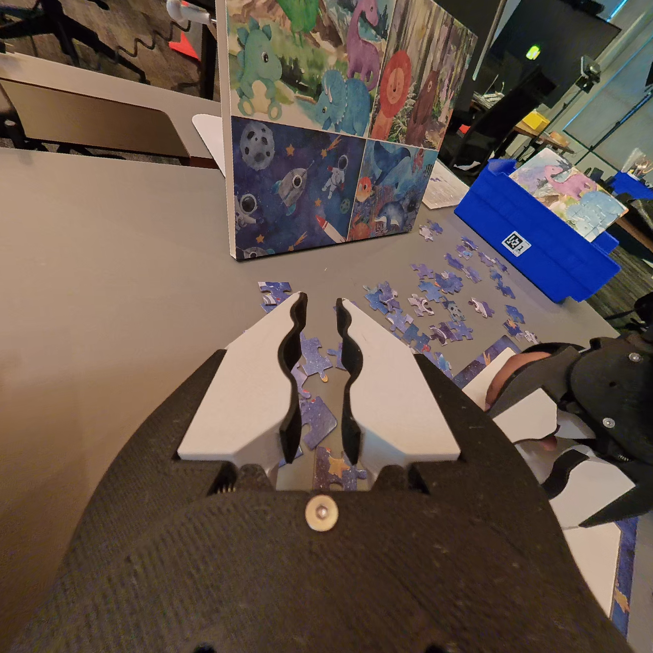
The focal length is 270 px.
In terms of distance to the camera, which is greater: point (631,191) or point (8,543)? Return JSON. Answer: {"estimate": "point (631,191)"}
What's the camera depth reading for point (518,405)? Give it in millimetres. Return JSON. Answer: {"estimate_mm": 181}
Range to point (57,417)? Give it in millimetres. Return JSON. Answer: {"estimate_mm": 148}
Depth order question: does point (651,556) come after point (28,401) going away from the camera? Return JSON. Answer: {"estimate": true}
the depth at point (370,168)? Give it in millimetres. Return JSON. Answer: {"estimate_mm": 309}
